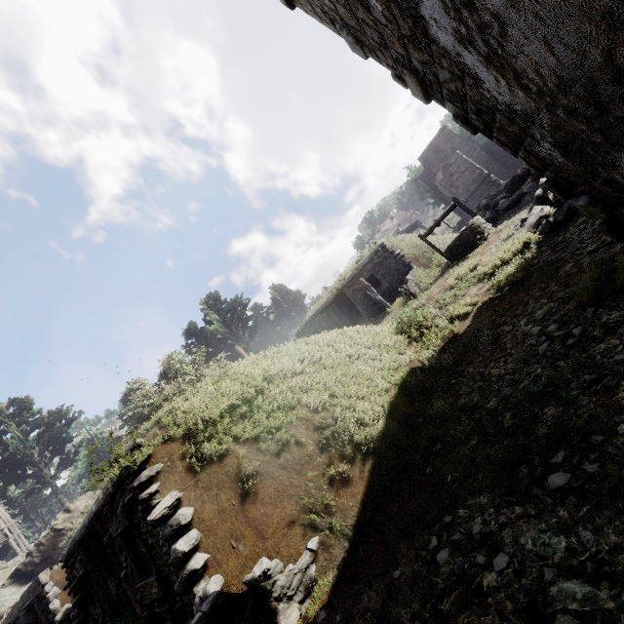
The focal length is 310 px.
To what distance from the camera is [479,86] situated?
316 centimetres

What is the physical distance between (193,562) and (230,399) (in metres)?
2.31

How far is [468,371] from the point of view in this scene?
5668 millimetres

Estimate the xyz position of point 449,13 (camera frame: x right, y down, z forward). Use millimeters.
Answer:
(1037, -2247, 2346)

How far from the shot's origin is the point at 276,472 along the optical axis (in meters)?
4.79

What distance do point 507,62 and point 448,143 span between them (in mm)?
37782

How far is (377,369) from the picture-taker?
726 cm

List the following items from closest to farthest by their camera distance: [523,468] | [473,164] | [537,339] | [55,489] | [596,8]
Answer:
[596,8] < [523,468] < [537,339] < [473,164] < [55,489]

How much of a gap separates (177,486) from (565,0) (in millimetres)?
5796

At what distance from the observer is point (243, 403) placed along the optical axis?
5793mm

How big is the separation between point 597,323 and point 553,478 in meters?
2.54

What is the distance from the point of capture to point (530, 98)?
2645 millimetres

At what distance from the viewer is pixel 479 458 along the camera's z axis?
377 centimetres

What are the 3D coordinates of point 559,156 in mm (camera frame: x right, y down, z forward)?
(2612, -1643, 3297)

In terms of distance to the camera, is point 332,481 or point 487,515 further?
point 332,481

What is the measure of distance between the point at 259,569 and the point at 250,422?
209 centimetres

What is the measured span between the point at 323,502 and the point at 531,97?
5.24 m

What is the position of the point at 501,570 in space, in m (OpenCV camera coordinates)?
(1.44, 1.97, 2.37)

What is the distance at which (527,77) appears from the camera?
7.84ft

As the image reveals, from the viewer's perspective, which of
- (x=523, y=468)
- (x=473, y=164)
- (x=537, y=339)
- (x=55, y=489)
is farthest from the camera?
(x=55, y=489)

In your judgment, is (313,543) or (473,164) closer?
(313,543)

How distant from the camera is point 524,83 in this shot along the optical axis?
98.4 inches

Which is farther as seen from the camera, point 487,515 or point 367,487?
point 367,487
